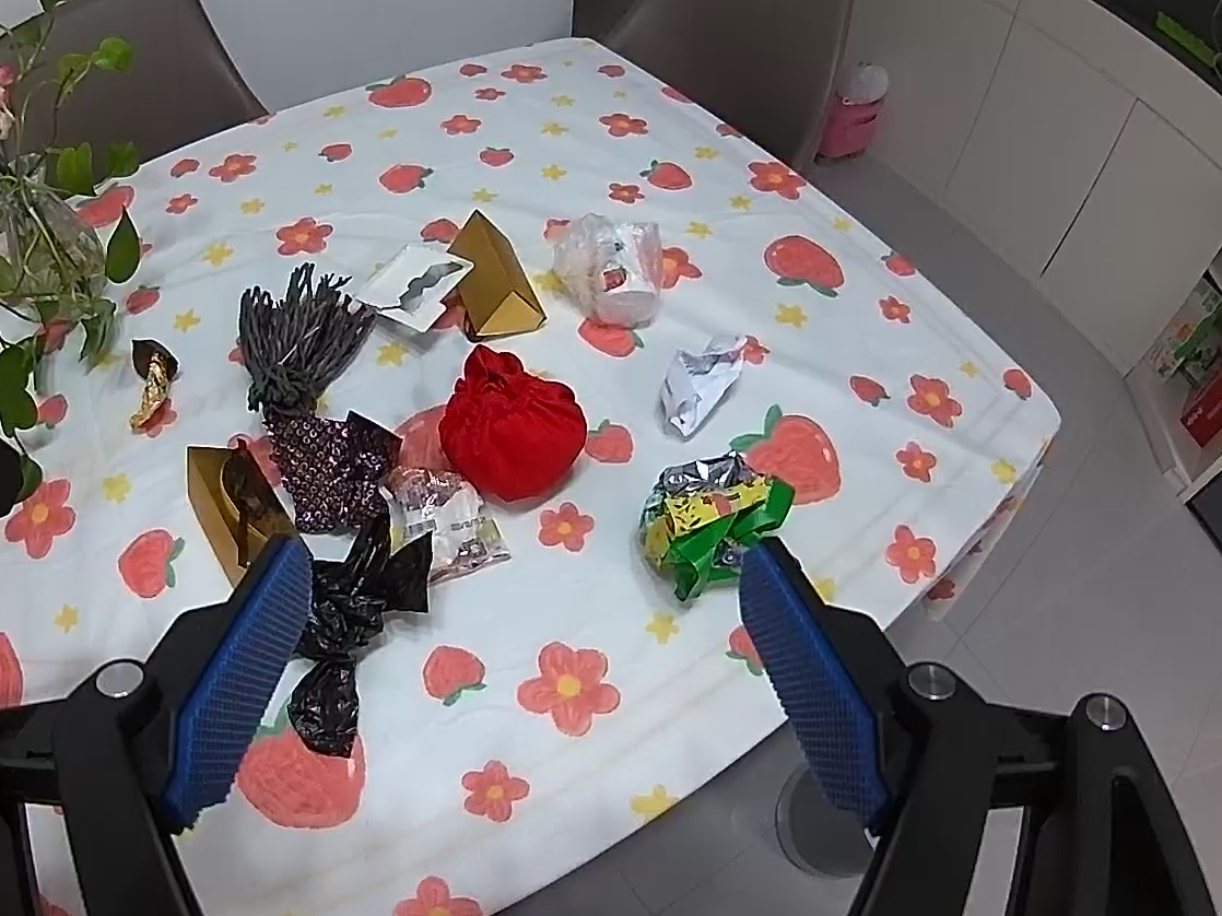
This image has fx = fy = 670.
Question: Find the true width of the red ornament near [509, 425]. [centimetres]
Answer: About 8.3 cm.

Question: Estimate depth: the red ornament near [509, 425]. [centimetres]
Answer: About 37.8 cm.

